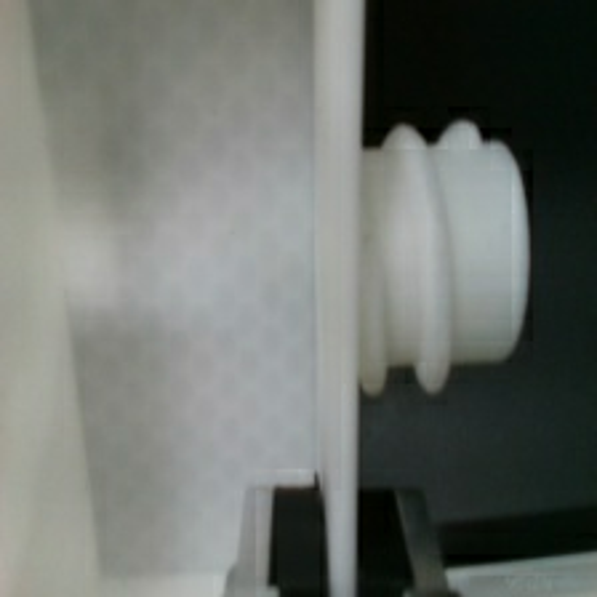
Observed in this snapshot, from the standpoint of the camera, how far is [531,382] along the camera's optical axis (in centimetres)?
11.0

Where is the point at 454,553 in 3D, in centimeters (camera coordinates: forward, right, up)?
(12.0, 4.3, -4.1)

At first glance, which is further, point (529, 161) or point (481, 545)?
point (481, 545)

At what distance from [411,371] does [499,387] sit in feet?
0.077

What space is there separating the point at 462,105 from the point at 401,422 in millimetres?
47

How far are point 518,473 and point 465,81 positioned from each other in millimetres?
62

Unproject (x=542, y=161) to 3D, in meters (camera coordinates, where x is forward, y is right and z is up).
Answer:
(0.099, 0.056, 0.018)

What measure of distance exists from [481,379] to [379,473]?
0.098ft

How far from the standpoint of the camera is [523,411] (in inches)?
4.41

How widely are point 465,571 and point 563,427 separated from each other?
0.113 ft

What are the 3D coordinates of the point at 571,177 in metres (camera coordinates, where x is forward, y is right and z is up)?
(0.100, 0.064, 0.016)

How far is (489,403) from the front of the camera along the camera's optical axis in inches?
4.38

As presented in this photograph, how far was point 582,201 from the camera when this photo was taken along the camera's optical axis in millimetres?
101

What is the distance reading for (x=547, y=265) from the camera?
10.4 cm

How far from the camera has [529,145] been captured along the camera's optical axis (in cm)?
9.8

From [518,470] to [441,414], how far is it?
2.4 cm

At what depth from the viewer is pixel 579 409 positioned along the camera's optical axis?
0.367 ft

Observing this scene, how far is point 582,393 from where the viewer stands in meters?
0.111

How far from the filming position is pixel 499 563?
0.120 m
